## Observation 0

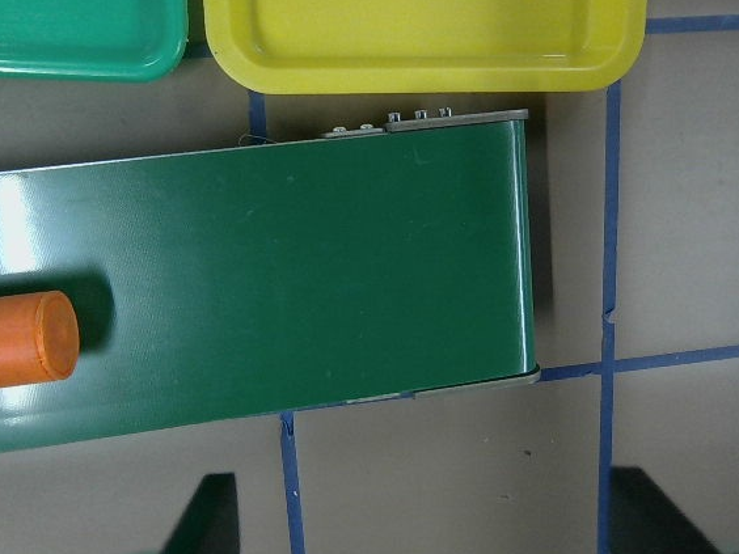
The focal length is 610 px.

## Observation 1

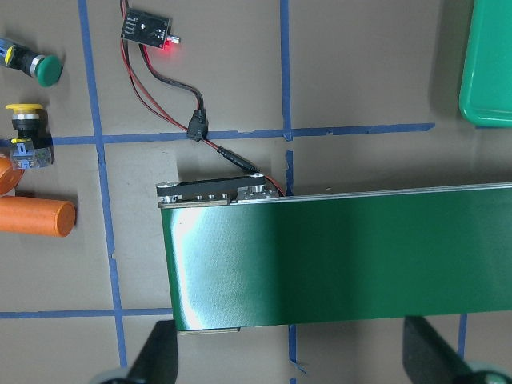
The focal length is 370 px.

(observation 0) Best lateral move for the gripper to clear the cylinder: right.
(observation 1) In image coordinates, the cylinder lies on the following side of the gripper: left.
